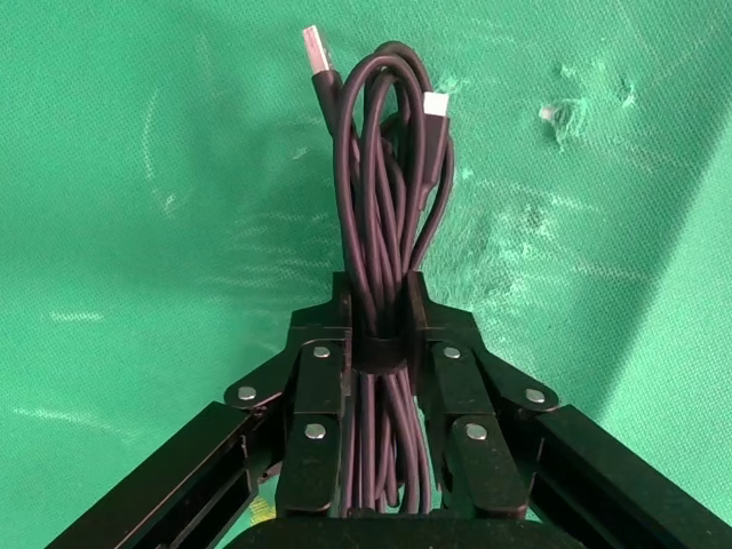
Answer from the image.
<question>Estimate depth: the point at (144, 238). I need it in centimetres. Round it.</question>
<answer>21cm.</answer>
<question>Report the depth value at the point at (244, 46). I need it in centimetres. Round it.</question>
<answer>20cm.</answer>
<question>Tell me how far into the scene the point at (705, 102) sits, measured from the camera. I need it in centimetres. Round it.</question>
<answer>21cm.</answer>
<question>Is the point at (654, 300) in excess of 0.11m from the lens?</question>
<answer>Yes.</answer>
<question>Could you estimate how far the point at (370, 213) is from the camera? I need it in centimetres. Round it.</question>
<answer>15cm.</answer>
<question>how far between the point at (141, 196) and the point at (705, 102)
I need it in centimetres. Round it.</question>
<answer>24cm.</answer>
